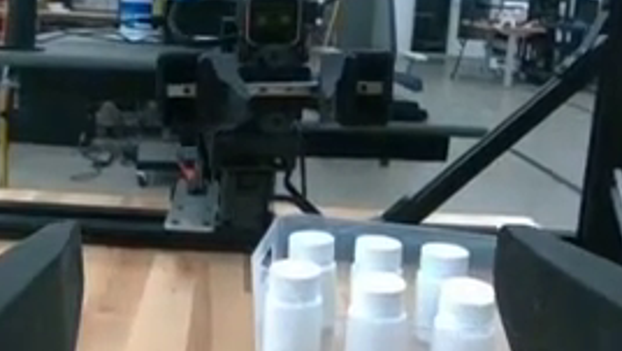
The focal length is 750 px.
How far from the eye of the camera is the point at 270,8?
59.4 cm

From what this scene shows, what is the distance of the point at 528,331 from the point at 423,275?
497 millimetres

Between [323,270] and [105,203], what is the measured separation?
389 millimetres

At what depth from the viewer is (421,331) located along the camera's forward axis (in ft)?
1.815

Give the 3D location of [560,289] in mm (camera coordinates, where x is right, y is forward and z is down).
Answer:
(29, 94, 13)

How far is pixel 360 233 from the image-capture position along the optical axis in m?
0.696

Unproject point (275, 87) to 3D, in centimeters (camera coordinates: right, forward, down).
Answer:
(-3.0, 58.8, -6.9)

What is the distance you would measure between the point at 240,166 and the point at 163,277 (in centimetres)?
13.7

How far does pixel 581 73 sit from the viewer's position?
78.4 centimetres

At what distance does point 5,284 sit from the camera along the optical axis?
81mm

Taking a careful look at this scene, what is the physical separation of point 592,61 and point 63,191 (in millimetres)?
621

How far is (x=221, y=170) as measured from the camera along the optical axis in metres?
0.771

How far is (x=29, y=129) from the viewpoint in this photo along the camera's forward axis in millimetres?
1237

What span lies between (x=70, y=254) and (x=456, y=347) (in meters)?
0.470

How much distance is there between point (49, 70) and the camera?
3.887 feet

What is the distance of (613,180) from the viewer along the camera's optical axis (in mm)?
821

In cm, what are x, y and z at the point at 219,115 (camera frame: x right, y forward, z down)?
(-7.2, 57.8, -4.7)
